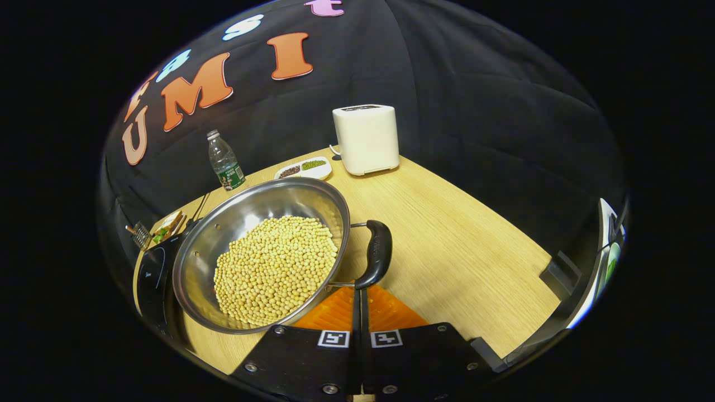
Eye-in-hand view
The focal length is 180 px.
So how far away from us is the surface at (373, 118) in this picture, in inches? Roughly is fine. Its depth is about 12 in.
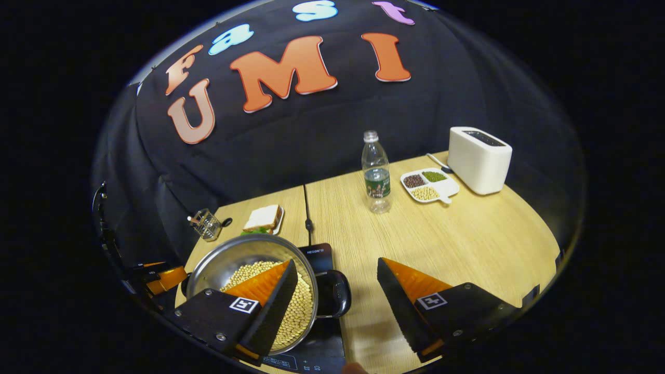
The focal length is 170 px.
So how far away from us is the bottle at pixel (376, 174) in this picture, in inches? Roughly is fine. Its depth is about 14 in.
